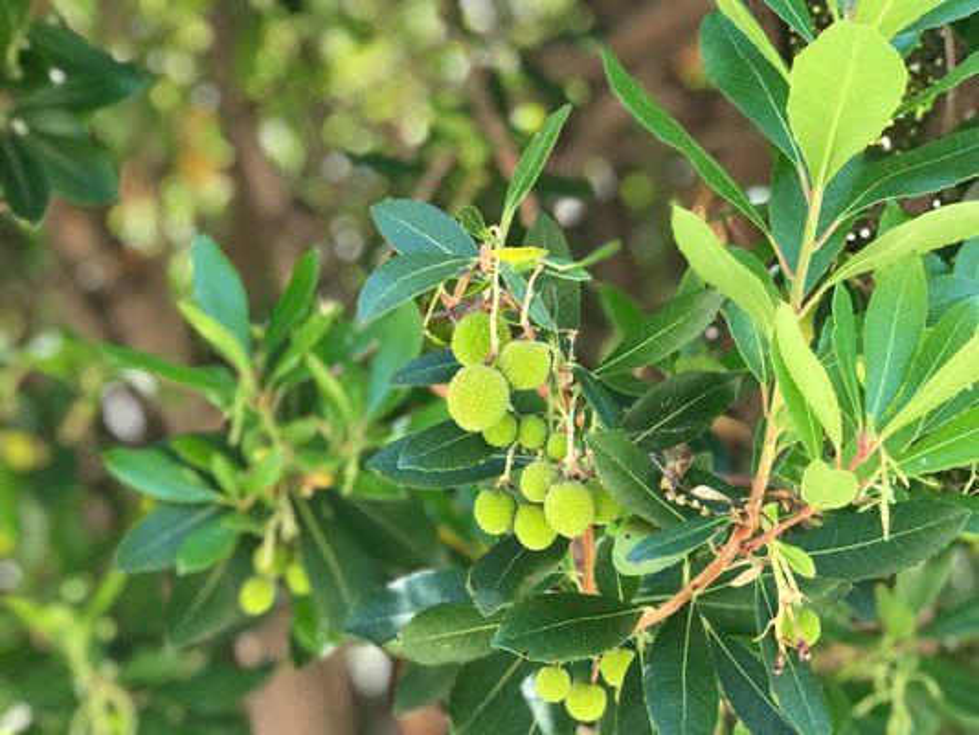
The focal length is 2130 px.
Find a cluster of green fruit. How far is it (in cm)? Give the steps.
Pixel: (583, 691)
Edges: (542, 699), (634, 656)
Size in pixels = √((634 - 542)² + (699 - 656)²) = 102 px
Actual size ≈ 3.0 cm
Depth = focal length · actual size / size in pixels = 2130 · 3.0 / 102 = 62.6 cm
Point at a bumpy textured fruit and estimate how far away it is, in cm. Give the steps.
Pixel: (478, 397)
Edges: (465, 429), (491, 368)
Size in pixels = √((491 - 465)² + (429 - 368)²) = 66 px
Actual size ≈ 1.8 cm
Depth = focal length · actual size / size in pixels = 2130 · 1.8 / 66 = 58.1 cm
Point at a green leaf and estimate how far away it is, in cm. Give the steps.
Pixel: (676, 136)
Edges: (603, 50), (766, 230)
Size in pixels = √((766 - 603)² + (230 - 50)²) = 243 px
Actual size ≈ 6.9 cm
Depth = focal length · actual size / size in pixels = 2130 · 6.9 / 243 = 60.5 cm
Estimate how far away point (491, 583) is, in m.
0.609
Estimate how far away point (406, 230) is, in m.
0.591
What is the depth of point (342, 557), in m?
0.837
